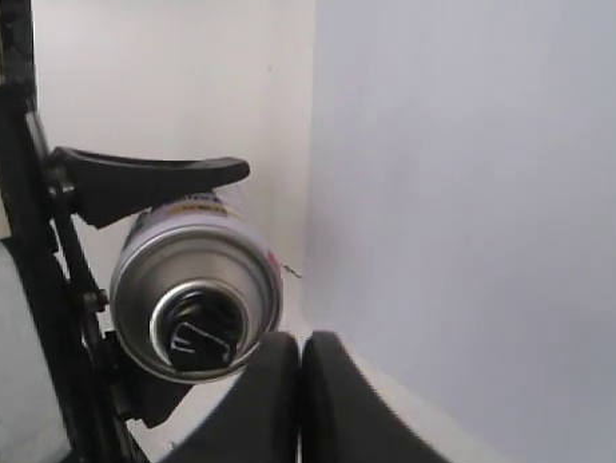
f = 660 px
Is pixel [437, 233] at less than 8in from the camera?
No.
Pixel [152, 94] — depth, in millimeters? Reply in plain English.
Looking through the camera, pixel [152, 94] is about 571mm away.
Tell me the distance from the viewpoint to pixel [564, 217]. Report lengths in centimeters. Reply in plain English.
Pixel [564, 217] appears at a camera distance of 25.5cm.
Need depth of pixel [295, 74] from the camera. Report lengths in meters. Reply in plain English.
The distance from the camera to pixel [295, 74] is 0.390m.
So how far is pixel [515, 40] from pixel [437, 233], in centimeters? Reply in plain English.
The distance separating pixel [515, 40] and pixel [437, 233] is roughly 9.2cm.
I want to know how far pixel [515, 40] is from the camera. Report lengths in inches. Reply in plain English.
The camera sees pixel [515, 40] at a depth of 10.4in.
